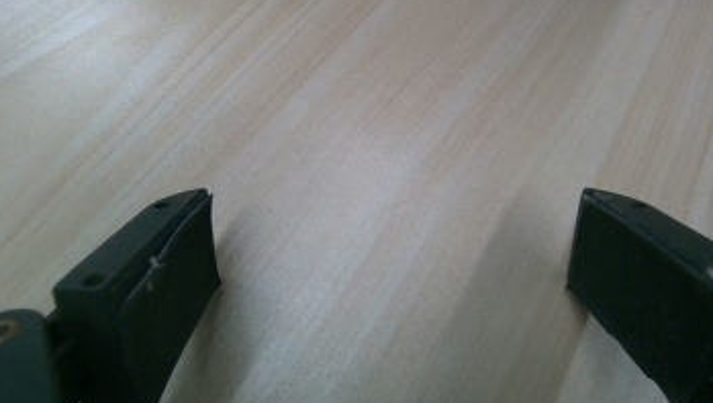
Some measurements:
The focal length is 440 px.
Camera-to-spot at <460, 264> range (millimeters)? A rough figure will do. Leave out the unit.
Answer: 132
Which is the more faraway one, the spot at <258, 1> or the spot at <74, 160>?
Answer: spot at <258, 1>
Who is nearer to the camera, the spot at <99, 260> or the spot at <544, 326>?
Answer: spot at <99, 260>
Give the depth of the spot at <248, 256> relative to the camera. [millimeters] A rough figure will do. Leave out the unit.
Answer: 130
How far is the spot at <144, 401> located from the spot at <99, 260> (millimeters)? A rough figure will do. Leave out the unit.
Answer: 23
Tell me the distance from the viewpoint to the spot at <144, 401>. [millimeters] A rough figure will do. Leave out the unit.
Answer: 69
